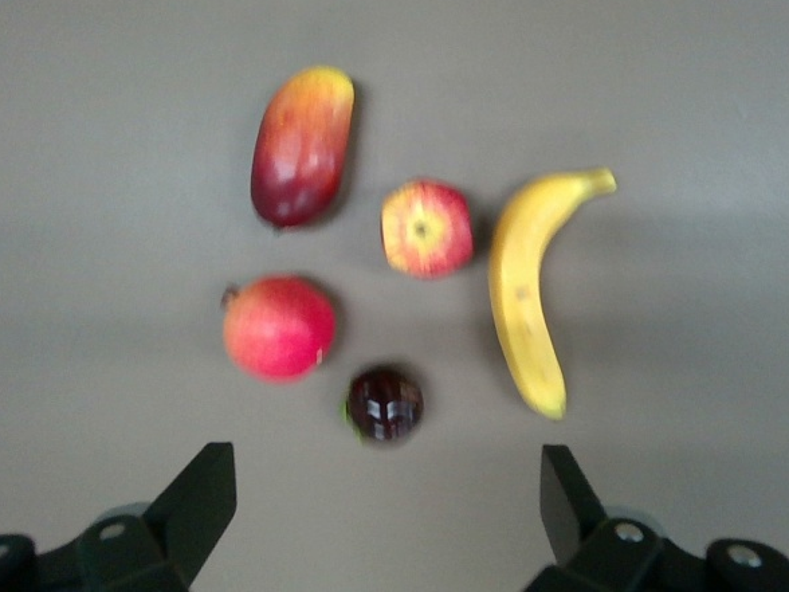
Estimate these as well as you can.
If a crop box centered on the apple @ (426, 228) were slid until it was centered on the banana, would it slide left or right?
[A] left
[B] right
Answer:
B
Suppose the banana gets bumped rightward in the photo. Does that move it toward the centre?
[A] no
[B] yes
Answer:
A
